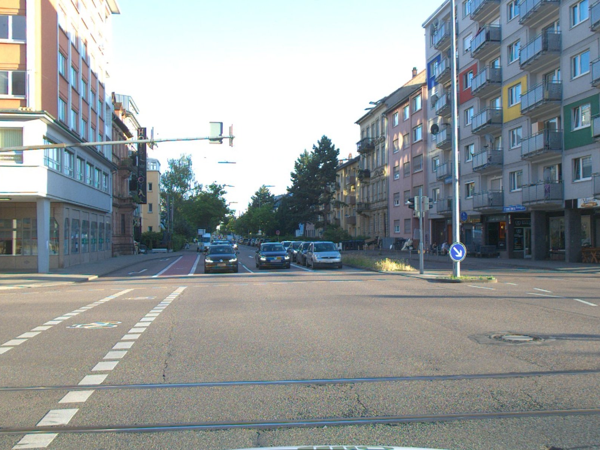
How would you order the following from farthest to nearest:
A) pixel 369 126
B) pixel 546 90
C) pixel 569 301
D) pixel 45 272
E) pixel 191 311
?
pixel 369 126 → pixel 546 90 → pixel 45 272 → pixel 569 301 → pixel 191 311

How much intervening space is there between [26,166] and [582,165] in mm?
30230

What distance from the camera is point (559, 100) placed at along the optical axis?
35.3 metres

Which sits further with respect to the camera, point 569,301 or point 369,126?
point 369,126

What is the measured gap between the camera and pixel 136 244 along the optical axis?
66963 mm

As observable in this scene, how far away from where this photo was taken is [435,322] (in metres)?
9.60

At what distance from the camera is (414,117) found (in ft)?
196

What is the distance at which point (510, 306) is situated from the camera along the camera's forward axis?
11.4m

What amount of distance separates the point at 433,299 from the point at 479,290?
7.72ft

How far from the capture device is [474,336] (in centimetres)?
837

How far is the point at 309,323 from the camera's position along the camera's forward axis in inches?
377

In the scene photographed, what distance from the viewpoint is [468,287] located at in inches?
620

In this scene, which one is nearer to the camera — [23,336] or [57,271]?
[23,336]

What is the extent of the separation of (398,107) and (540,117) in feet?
93.3

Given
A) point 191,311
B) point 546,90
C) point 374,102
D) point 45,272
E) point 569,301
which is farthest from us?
point 374,102

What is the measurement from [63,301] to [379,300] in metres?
7.25

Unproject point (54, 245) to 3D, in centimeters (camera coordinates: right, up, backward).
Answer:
(-1620, -127, -4043)

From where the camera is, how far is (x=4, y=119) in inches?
1251

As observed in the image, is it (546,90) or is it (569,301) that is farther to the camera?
(546,90)

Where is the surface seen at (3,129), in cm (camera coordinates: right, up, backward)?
(-1562, 479, -3229)

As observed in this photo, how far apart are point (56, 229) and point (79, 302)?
26.7m

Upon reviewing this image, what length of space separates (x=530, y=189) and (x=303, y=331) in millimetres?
32095

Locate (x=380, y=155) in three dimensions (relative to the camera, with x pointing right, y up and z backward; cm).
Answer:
(976, 804, -7306)
